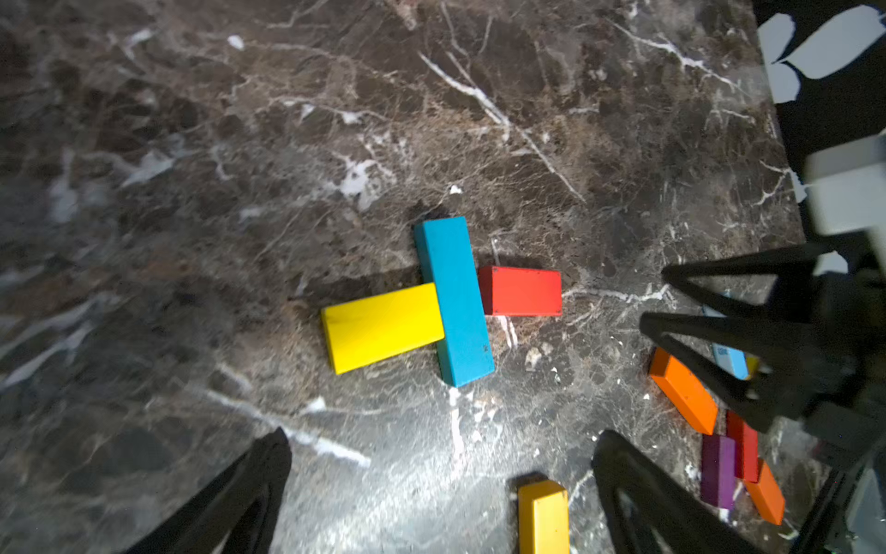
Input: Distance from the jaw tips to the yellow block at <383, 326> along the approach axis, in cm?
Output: Approx. 6.7 cm.
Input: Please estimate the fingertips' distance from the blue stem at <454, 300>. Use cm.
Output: Around 9.1 cm, I'd say.
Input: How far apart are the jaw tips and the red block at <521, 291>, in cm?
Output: roughly 12.6 cm
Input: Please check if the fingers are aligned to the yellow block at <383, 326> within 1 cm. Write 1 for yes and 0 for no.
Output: 0
